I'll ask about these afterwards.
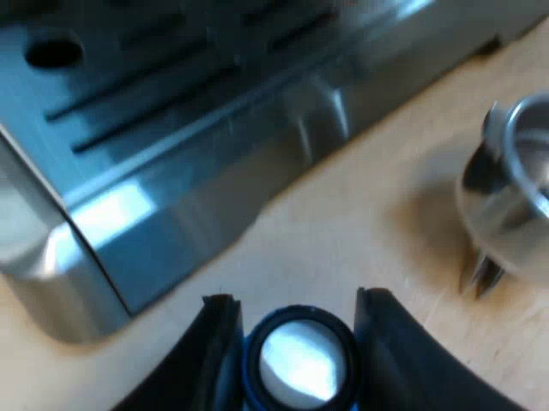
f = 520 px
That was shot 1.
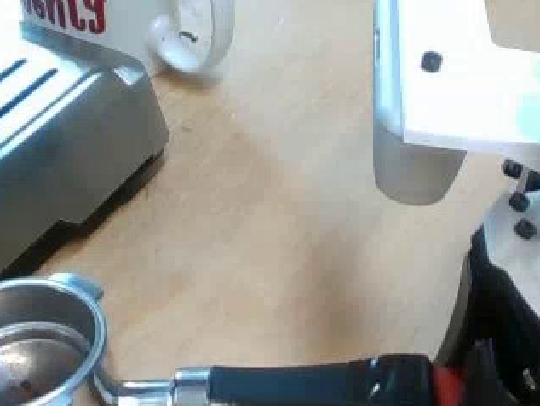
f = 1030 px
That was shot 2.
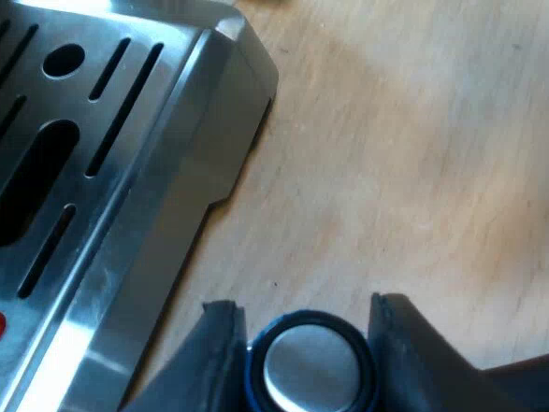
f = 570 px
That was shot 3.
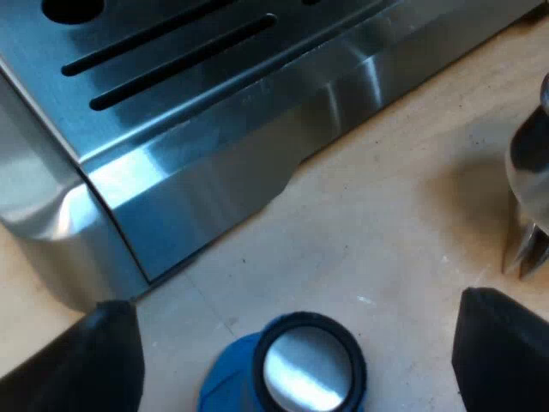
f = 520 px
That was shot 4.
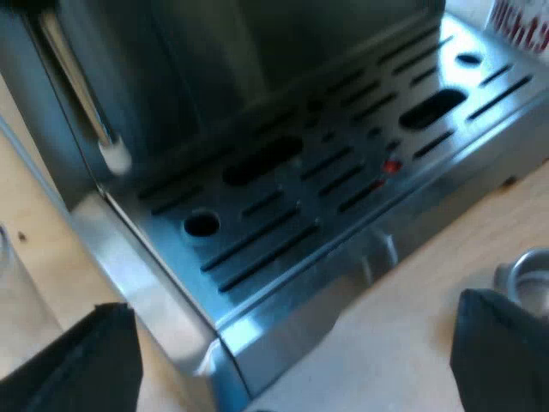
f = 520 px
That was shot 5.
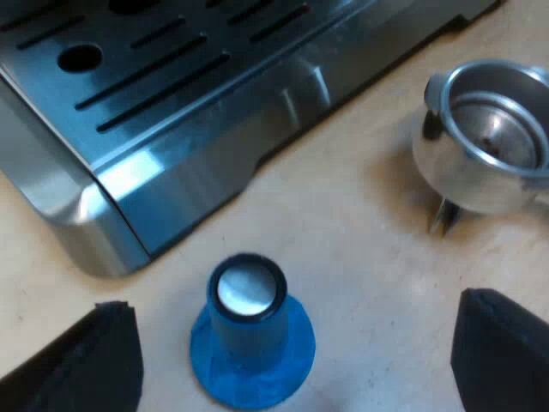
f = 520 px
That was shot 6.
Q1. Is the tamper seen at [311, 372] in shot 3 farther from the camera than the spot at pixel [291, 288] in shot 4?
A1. no

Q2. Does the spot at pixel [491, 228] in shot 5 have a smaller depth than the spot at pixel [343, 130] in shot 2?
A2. yes

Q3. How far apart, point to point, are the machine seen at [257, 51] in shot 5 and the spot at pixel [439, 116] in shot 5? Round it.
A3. 12 cm

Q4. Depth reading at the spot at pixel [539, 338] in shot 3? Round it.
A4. 21 cm

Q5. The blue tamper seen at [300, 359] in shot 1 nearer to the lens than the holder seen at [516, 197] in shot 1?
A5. yes

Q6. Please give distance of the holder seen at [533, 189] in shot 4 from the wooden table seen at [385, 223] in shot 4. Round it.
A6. 6 cm

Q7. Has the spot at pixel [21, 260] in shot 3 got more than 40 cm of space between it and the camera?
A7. no

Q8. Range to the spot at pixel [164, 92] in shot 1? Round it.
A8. 18 cm

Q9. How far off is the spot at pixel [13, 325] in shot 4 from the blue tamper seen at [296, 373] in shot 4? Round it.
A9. 11 cm

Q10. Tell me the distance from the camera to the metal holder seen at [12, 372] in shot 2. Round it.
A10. 32 cm

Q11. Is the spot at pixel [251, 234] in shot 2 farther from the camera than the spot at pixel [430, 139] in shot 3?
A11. yes

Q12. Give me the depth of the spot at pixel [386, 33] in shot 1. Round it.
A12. 21 cm

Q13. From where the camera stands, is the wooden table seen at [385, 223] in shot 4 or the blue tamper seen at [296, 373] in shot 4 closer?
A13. the blue tamper

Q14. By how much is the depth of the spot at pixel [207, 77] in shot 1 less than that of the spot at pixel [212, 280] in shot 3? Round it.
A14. 7 cm

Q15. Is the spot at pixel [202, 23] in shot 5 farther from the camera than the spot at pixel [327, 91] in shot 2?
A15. no

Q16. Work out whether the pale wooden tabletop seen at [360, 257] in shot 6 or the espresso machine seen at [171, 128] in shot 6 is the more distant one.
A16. the pale wooden tabletop

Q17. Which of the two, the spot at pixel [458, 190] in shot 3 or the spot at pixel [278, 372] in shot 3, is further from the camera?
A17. the spot at pixel [458, 190] in shot 3

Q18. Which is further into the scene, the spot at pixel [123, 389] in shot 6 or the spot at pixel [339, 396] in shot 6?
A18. the spot at pixel [339, 396] in shot 6

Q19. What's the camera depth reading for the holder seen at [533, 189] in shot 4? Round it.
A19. 16 cm

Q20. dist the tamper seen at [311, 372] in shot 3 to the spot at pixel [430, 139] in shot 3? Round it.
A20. 18 cm

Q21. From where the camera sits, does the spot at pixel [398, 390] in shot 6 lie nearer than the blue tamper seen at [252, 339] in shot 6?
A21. no

